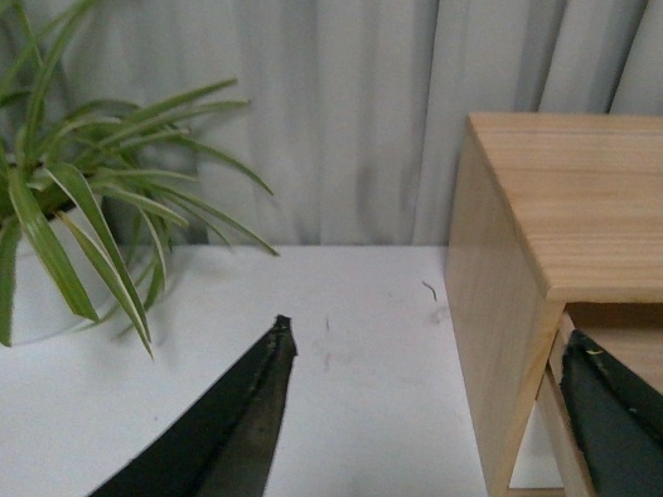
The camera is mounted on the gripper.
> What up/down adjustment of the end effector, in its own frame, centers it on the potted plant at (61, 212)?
down: 5.5 inches
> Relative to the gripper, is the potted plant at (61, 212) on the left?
yes
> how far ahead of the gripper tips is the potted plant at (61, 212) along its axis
11.8 inches
